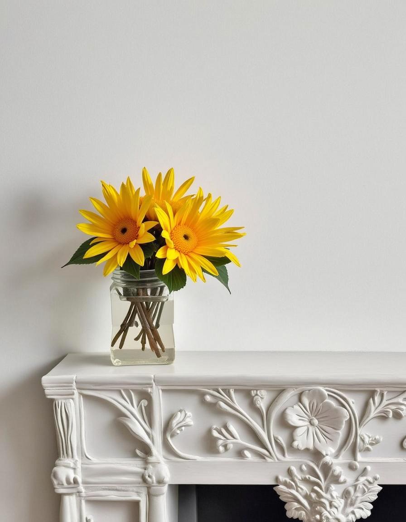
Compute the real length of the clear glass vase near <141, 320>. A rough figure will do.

135 millimetres.

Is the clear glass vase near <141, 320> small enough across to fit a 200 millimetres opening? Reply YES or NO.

YES.

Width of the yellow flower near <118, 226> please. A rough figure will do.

107 millimetres.

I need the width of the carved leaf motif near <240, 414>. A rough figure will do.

98 millimetres.

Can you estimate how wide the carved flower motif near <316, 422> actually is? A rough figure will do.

94 millimetres.

